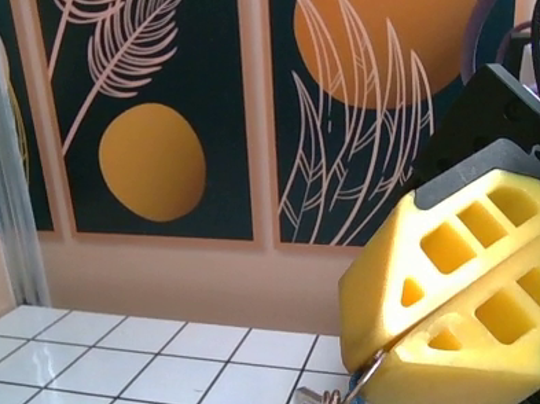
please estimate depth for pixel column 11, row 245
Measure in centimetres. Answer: It's about 92.9 cm away.
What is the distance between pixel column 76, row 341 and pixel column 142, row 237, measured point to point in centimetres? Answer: About 19.0 cm, straight-line.
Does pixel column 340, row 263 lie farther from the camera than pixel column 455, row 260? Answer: yes
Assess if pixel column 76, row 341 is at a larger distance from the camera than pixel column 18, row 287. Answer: no
